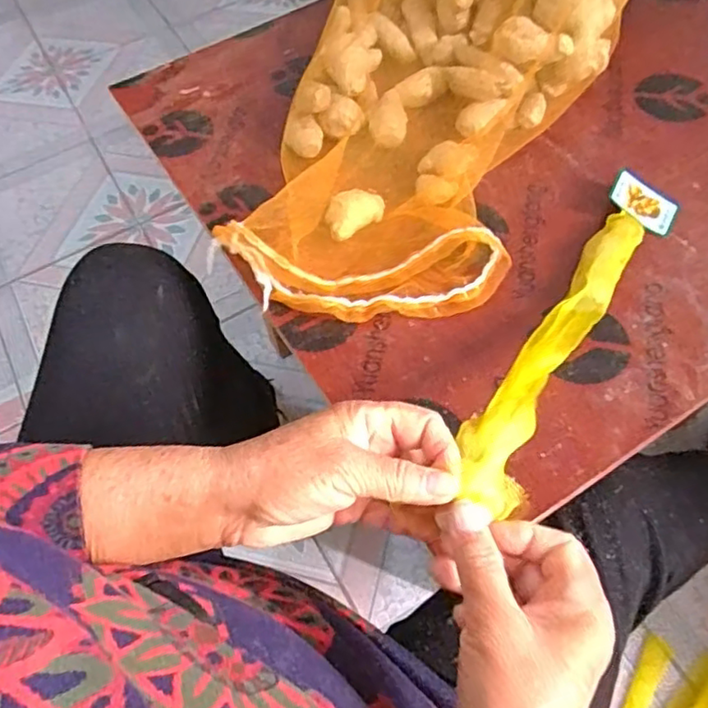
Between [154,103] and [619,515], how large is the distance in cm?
59.6

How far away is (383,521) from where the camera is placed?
35.1 centimetres

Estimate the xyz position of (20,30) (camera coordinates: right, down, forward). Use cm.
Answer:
(-89.3, -86.5, 165.6)

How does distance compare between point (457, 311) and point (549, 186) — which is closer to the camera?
point (457, 311)

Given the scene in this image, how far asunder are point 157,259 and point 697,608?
0.792 m

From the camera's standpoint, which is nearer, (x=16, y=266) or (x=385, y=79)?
(x=385, y=79)

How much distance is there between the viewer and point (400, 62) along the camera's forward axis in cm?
65.5

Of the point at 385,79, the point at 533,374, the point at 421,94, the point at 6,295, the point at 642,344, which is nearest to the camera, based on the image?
the point at 533,374

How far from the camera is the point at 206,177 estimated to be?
585mm

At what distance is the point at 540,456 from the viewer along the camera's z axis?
416 mm

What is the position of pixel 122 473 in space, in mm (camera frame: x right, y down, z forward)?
(-114, 59, 306)

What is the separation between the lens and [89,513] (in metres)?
0.300

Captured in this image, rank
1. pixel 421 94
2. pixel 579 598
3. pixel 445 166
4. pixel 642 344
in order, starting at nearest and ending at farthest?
pixel 579 598, pixel 642 344, pixel 445 166, pixel 421 94

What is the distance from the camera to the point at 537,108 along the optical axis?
57.1cm

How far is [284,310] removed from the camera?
19.20 inches

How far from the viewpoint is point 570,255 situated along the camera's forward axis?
0.509 m

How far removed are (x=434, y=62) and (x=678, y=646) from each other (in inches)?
29.79

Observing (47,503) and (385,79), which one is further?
(385,79)

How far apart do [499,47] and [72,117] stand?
118.8cm

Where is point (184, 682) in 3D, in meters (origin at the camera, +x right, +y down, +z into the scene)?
(-0.056, 0.109, 0.205)

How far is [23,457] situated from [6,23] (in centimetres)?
183.1

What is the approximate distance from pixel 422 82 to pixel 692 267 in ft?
0.987

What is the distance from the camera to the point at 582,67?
56.7 cm
